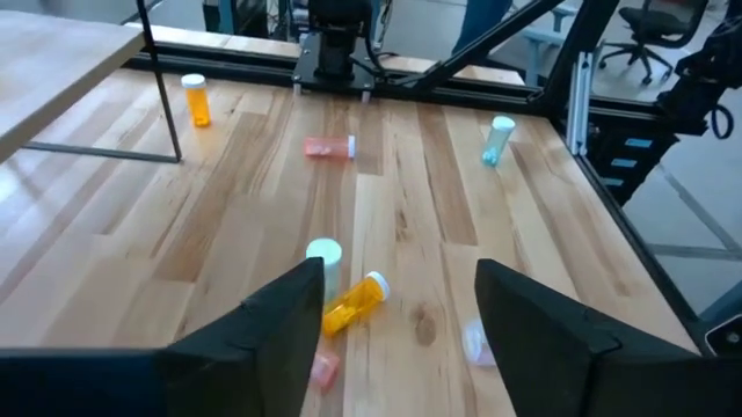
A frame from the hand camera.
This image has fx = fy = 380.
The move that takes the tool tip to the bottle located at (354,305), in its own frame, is 2.7 cm left, 12.6 cm down and 17.3 cm forward.
